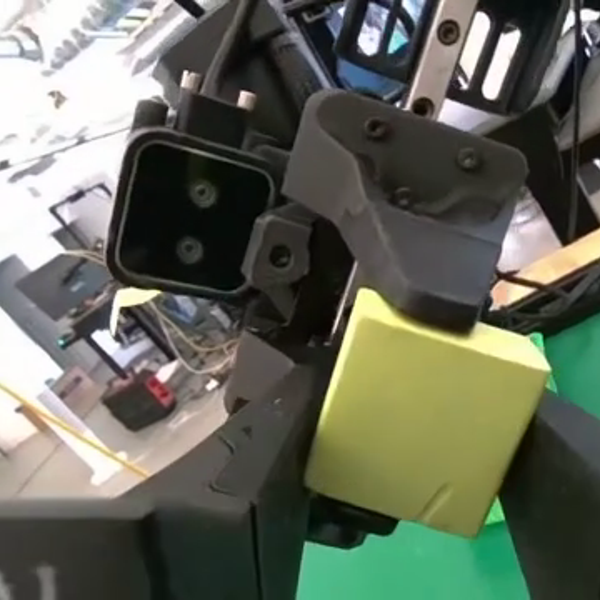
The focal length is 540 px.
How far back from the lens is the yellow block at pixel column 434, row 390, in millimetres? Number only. 82
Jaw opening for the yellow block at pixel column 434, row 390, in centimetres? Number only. 3.0
